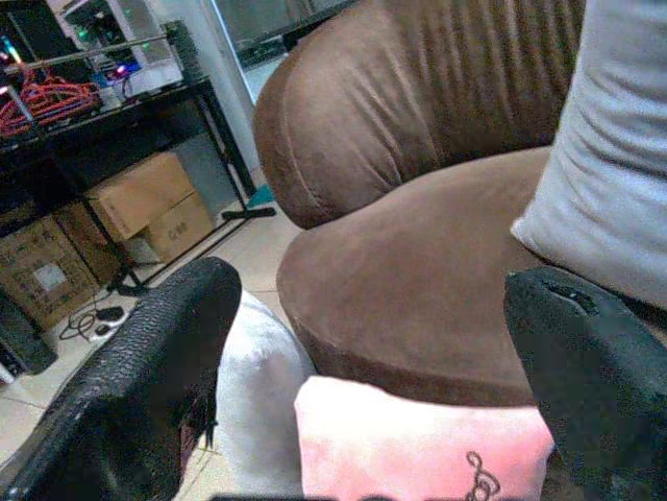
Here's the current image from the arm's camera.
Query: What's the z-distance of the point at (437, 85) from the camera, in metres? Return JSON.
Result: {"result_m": 0.771}
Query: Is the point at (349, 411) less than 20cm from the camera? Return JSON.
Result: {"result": false}
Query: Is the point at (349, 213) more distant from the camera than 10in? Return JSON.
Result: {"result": true}
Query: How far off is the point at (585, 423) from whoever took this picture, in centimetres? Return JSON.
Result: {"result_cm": 7.3}
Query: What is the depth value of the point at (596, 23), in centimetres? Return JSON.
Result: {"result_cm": 30.3}
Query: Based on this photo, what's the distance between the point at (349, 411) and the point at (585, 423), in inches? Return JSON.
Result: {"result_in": 16.2}
